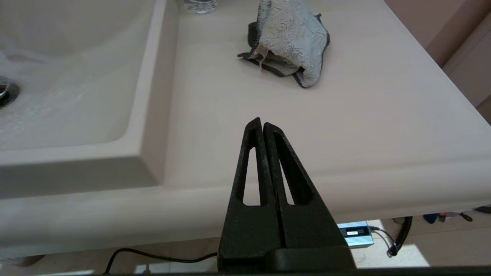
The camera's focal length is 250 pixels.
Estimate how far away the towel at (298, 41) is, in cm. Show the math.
Physical size ~ 9.5 cm
Edges: (255, 21), (324, 53)
Apparent size = sqrt((324 - 255)**2 + (53 - 21)**2) = 76 px
Distance from the camera = focal length * physical size / apparent size = 250 * 9.5 / 76 = 31.2 cm
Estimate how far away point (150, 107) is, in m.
0.234
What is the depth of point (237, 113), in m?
0.288
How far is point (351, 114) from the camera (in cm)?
29.1
